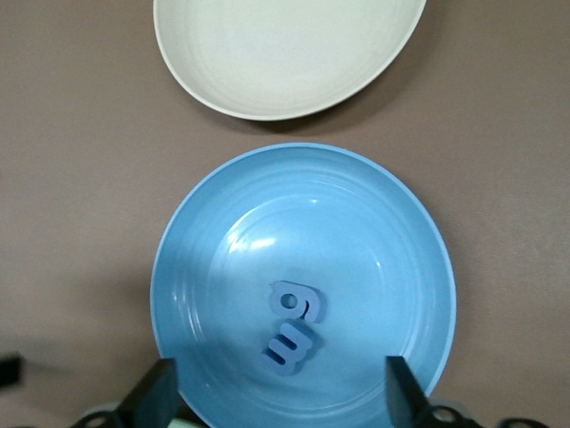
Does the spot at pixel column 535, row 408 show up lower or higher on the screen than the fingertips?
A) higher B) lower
B
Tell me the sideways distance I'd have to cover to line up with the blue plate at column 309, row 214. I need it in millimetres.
Right by 14mm.
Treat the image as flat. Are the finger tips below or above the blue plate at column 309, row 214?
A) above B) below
B
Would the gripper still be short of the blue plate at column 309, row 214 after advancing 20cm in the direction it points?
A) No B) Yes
A
